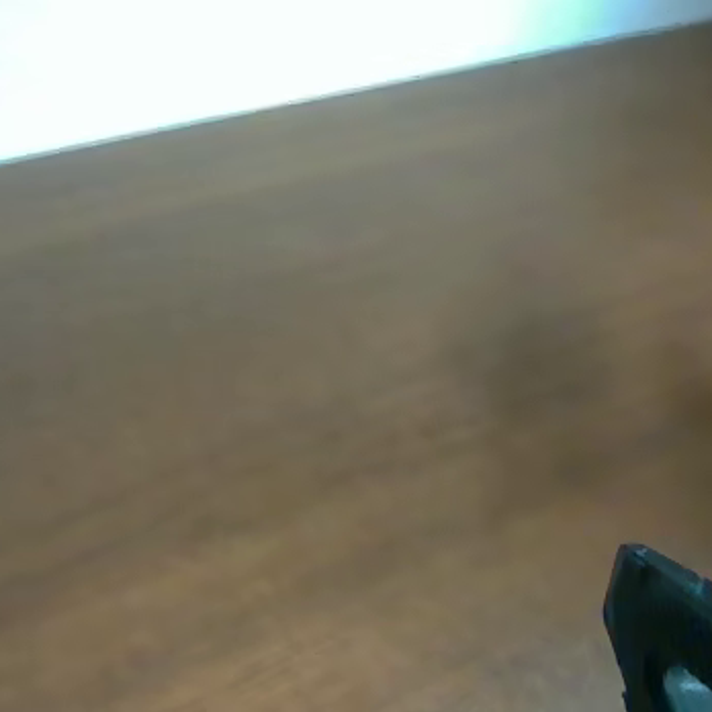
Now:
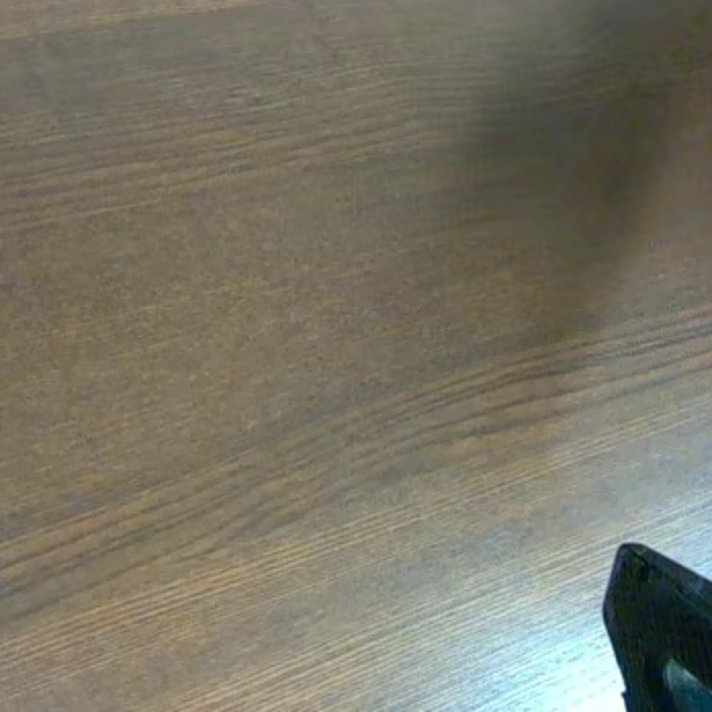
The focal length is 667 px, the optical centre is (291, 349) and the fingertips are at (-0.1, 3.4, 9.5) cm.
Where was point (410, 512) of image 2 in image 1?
[373, 522]
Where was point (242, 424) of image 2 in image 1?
[208, 455]
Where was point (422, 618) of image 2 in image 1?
[392, 616]
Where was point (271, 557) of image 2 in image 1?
[228, 558]
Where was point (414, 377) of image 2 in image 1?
[387, 426]
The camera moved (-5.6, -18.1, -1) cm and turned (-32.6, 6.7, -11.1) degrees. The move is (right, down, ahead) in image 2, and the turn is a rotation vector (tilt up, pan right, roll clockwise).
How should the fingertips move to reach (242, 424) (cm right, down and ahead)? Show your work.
Same point in image 1: (208, 455)
Lens distortion: small
With the camera's turn undone = (208, 455) rotated by (32.6, -6.7, 11.1) degrees = (134, 28)
Parallax in y = 28 − 424 = -396 px
Pixels from centre = 28 − 349 = -321 px
Depth = (focal length × move down − pixels from centre × move ahead) / parallax = (667 × (-18.1) − (-321) × (-1)) / (-396) = (-12072.7 − 321) / (-396) = -12393.7 / (-396) = 31.3 cm
Right of the camera = (x − centre x) × depth / focal length = (242 − 291) × 31.3 / 667 = -2.3 cm
Down from the camera = (y − centre y) × depth / focal length = (424 − 349) × 31.3 / 667 = 3.5 cm
From the fingertips = (right, down, depth) − fingertips = (-2.3, 3.5, 31.3) − (-0.1, 3.4, 9.5) = (-2.2, 0.1, 21.8) cm
Is that point where the fingertips would close? no
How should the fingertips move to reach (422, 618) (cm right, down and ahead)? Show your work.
Same point in image 1: (392, 616)
Lens distortion: small
With the camera's turn undone = (392, 616) rotated by (32.6, -6.7, 11.1) degrees = (294, 229)
Parallax in y = 229 − 618 = -389 px
Pixels from centre = 229 − 349 = -120 px
Depth = (focal length × move down − pixels from centre × move ahead) / parallax = (667 × (-18.1) − (-120) × (-1)) / (-389) = (-12072.7 − 120) / (-389) = -12192.7 / (-389) = 31.3 cm
Right of the camera = (x − centre x) × depth / focal length = (422 − 291) × 31.3 / 667 = 6.1 cm
Down from the camera = (y − centre y) × depth / focal length = (618 − 349) × 31.3 / 667 = 12.6 cm
From the fingertips = (right, down, depth) − fingertips = (6.1, 12.6, 31.3) − (-0.1, 3.4, 9.5) = (6.2, 9.2, 21.8) cm
Is that point where the fingertips would close? no
